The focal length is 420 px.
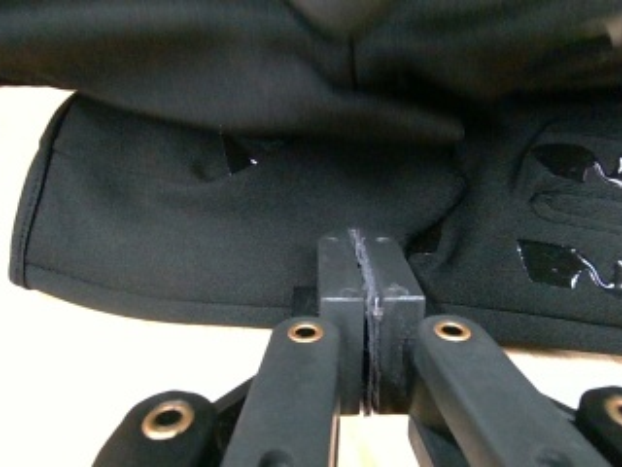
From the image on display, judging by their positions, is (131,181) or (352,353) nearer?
(352,353)

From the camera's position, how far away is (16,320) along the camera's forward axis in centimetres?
13.0

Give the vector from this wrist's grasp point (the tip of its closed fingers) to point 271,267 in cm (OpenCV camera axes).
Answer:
(-2.2, 0.3, 0.7)

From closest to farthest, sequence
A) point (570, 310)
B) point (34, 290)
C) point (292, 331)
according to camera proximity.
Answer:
point (292, 331), point (570, 310), point (34, 290)

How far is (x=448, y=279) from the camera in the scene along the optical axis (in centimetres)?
11.2

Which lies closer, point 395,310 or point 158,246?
point 395,310

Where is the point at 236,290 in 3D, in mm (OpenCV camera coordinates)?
(-21, 16, 117)

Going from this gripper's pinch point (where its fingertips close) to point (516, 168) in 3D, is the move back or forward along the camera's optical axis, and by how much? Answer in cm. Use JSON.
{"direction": "forward", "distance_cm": 1.8}

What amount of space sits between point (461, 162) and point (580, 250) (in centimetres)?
4.2

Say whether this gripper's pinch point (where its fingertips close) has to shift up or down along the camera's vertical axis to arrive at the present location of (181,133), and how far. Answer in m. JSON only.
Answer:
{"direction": "up", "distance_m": 0.040}

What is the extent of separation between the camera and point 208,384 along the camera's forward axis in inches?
4.07

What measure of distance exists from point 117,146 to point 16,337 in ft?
0.22

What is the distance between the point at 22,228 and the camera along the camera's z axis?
0.435 ft

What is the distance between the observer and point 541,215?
119mm

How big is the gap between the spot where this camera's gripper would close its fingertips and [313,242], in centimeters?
1.5

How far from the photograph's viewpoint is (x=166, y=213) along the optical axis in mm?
129

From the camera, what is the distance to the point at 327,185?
0.13 meters

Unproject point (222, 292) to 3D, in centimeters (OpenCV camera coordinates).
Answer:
(-2.4, 1.6, 11.7)

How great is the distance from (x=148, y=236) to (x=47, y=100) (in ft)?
0.33

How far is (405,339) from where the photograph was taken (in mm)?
72

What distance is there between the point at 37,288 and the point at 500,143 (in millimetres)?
149

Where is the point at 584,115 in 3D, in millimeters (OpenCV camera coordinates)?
(92, -40, 140)

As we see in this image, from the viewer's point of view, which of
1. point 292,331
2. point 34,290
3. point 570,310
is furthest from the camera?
point 34,290

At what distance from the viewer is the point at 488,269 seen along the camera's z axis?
0.11 meters

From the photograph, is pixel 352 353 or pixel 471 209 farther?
pixel 471 209

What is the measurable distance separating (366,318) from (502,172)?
0.272 feet
